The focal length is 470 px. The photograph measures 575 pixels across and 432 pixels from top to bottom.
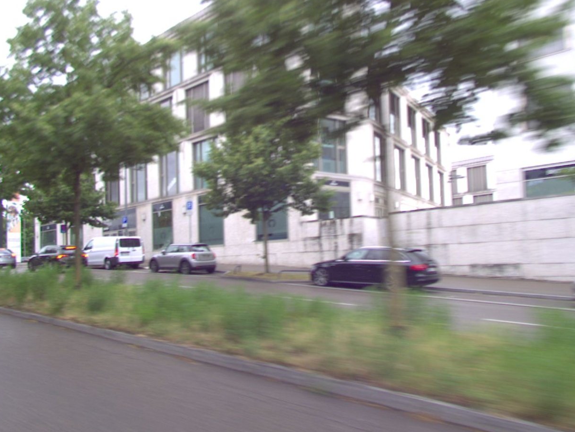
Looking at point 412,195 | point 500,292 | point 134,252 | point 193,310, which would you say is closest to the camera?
point 193,310

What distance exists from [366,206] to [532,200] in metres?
11.8

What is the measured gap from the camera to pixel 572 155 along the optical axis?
22671mm

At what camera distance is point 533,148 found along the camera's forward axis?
2379 centimetres

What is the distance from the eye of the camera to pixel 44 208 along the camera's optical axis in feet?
107

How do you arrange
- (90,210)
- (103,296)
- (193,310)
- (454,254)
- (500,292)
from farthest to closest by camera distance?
(90,210)
(454,254)
(500,292)
(103,296)
(193,310)

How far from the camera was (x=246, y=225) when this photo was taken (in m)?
29.7

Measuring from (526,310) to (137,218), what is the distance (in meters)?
31.9

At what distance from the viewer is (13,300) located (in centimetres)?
1078

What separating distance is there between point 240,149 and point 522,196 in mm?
14399

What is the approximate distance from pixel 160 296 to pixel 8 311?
4.10 meters

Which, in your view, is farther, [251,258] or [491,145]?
[251,258]

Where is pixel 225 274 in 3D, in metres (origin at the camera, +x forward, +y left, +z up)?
(20.13, 2.65, -2.41)

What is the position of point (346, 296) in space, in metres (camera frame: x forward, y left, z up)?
(13.71, -1.73, -2.29)

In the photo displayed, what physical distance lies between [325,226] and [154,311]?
18.3 metres

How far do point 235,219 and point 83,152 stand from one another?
2023cm

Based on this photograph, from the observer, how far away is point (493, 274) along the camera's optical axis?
19989mm

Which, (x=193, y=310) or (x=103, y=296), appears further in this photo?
(x=103, y=296)

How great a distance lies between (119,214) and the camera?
109 feet

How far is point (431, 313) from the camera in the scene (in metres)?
6.10

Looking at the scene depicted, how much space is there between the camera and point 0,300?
451 inches

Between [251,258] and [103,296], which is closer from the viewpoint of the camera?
[103,296]

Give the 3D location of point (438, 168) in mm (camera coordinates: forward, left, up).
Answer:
(47294, -14842, 4488)
